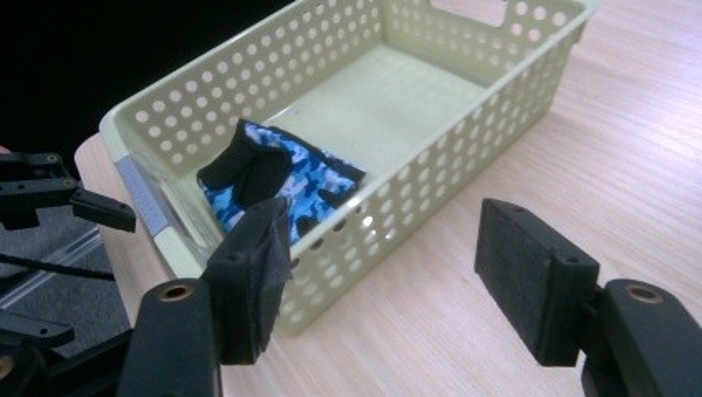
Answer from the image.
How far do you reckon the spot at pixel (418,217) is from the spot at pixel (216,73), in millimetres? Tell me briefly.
From the spot at pixel (418,217) to the spot at pixel (216,73) it is 205 mm.
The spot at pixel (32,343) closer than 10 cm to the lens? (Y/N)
N
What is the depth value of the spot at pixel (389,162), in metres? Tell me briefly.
From the lens, the spot at pixel (389,162) is about 0.290 m away.
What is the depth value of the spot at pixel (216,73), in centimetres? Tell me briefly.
Measured from the camera, the spot at pixel (216,73) is 30.0 cm away.
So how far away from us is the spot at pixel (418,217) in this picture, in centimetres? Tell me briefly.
The spot at pixel (418,217) lies at roughly 23.6 cm from the camera.
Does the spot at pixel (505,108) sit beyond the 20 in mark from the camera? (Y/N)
N
